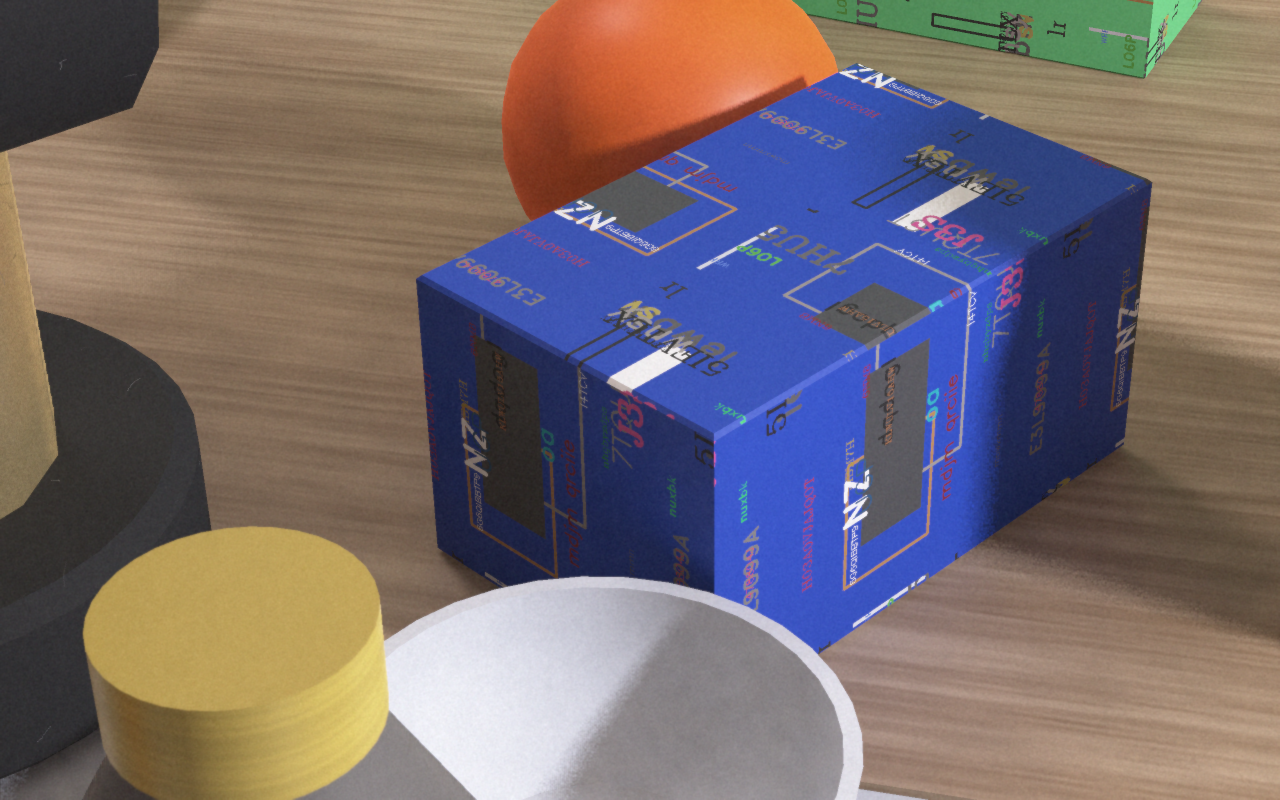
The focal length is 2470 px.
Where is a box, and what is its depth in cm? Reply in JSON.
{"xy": [788, 356], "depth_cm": 42.3}
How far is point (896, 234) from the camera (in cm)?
45.7
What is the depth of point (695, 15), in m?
0.523
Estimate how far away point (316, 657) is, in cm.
24.6
